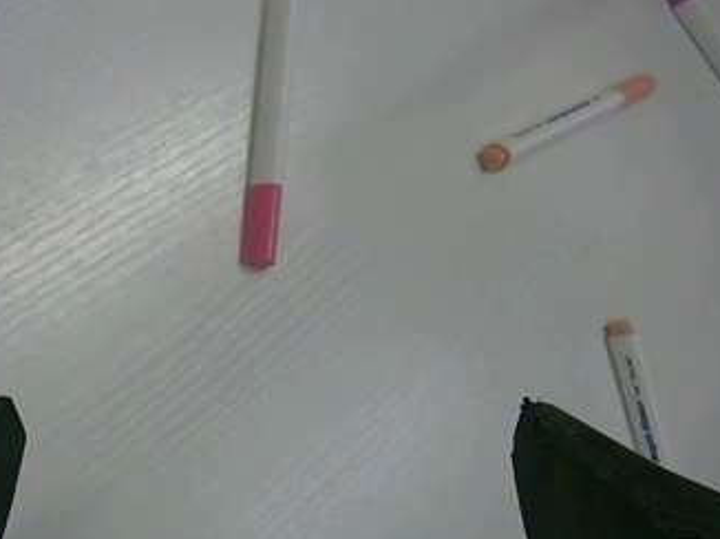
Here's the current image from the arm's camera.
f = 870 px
So how far is pixel 120,506 from pixel 213,321 in centimetres?
7.4
So how far is pixel 341,305 from pixel 694,233 in centimetres?
22.7
So how far is pixel 219,153 from pixel 436,40 in centimetres?
12.3
I want to know how far pixel 219,153 is from the camera. I need it in centimetres.
32.9
Depth of pixel 436,40 from the viewer in centimetres?
39.5
Which is farther from the spot the photo was taken from, pixel 213,321 or pixel 694,233?
pixel 694,233
Hey, which is nearer the camera, pixel 25,87 or pixel 341,305?
pixel 25,87
From where this photo was taken, how far away is pixel 120,506 in centimetres?
28.9
